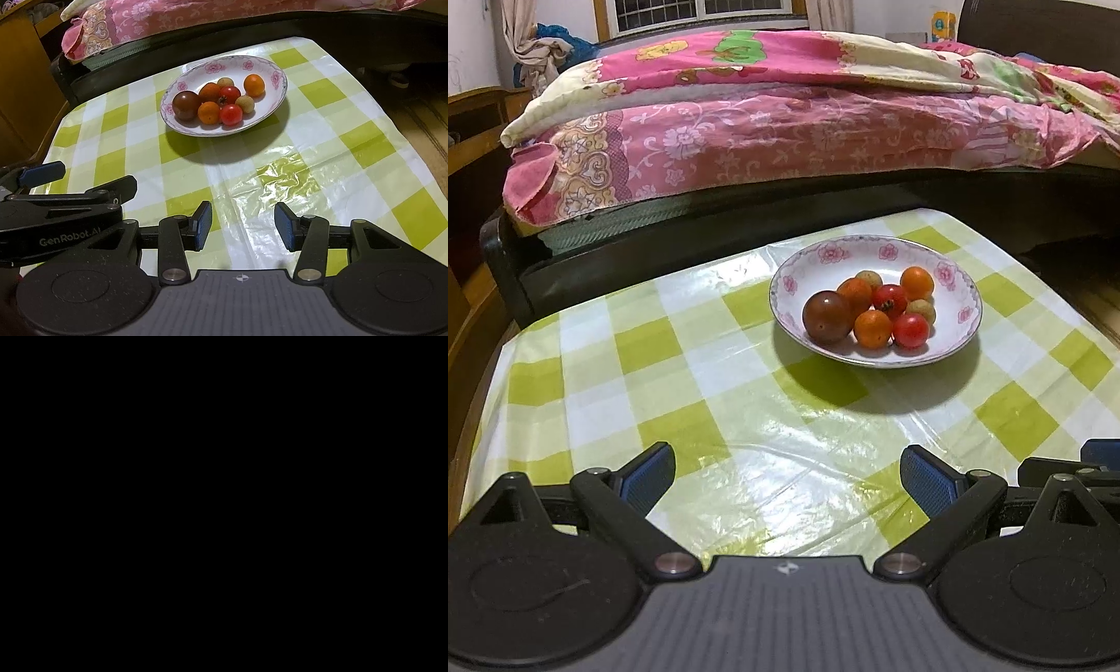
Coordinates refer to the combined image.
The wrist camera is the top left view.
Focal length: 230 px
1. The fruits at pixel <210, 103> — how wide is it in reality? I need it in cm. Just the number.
2.9
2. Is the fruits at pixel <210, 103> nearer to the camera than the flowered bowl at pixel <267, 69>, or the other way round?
fruits
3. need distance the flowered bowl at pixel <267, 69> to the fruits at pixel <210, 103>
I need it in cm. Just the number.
11.2
